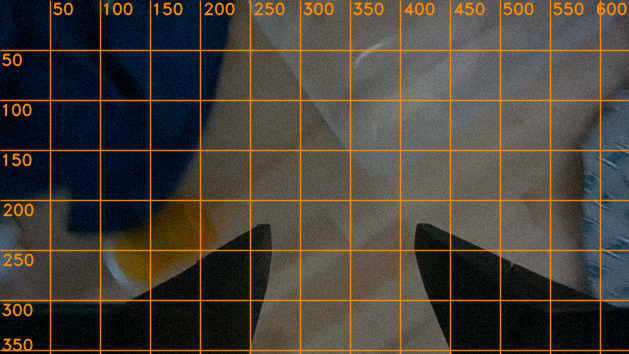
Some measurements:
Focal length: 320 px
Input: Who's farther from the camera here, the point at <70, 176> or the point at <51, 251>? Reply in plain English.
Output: The point at <51, 251> is more distant.
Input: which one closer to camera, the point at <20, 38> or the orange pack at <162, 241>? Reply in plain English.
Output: Going with the point at <20, 38>.
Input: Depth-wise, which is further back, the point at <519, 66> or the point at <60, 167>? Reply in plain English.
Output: The point at <519, 66> is farther.
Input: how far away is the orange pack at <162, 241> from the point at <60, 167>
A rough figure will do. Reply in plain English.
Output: That's roughly 83 mm.
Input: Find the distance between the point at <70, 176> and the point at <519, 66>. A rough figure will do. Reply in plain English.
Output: About 353 mm, straight-line.
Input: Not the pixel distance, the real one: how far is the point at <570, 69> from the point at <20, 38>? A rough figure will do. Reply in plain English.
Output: About 389 mm apart.
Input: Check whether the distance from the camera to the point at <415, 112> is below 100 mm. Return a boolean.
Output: False
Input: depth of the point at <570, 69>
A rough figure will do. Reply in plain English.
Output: The point at <570, 69> sits about 261 mm away.
